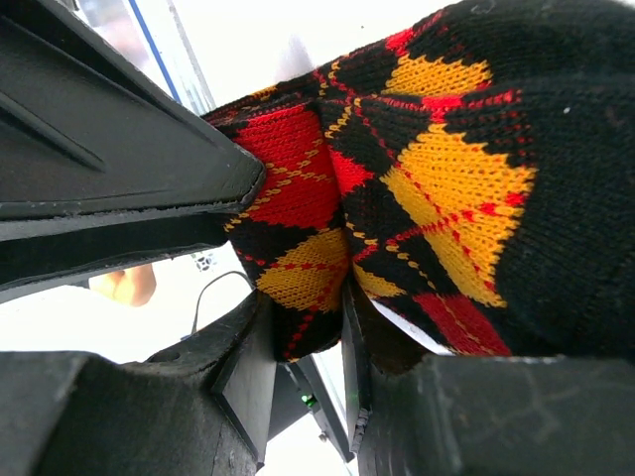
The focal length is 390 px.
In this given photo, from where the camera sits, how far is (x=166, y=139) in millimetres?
90

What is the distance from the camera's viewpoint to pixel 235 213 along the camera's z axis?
0.359 feet

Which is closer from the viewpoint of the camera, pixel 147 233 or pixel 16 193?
pixel 16 193

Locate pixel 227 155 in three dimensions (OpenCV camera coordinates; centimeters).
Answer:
(-2.4, -2.0, 9.5)

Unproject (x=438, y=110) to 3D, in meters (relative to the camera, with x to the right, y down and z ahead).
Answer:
(0.018, -0.020, 0.063)

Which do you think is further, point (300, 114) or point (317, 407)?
point (317, 407)

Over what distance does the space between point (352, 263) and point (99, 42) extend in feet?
0.30

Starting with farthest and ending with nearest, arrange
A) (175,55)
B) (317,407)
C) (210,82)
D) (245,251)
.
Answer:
1. (317,407)
2. (175,55)
3. (210,82)
4. (245,251)

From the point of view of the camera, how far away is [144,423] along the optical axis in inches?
1.79

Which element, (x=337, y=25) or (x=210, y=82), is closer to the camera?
(x=337, y=25)

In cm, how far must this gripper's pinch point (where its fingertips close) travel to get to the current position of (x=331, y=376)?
19.0

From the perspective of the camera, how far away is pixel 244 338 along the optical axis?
87 mm

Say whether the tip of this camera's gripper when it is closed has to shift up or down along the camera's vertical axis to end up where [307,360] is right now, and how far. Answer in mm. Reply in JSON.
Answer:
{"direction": "down", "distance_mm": 88}

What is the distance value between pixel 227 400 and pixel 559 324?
0.06 m

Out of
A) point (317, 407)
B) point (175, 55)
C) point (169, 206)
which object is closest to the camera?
point (169, 206)

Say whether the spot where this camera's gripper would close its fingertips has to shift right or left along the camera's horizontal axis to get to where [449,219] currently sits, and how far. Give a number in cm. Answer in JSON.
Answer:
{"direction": "right", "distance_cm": 2.8}

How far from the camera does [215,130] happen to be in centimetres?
9.5

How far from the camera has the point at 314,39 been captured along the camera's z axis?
11.0cm

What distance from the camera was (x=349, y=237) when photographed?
0.388ft

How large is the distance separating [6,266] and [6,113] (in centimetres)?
5.0

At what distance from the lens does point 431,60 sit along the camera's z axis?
0.07 meters

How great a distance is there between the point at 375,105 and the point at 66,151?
0.209 feet

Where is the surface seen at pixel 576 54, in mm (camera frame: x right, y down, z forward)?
(31, -23, 48)

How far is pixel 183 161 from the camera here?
0.09 meters

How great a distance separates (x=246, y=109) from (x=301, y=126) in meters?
0.02

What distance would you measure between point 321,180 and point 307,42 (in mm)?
42

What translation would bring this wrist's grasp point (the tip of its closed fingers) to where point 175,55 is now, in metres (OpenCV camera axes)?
(-0.089, -0.132, 0.093)
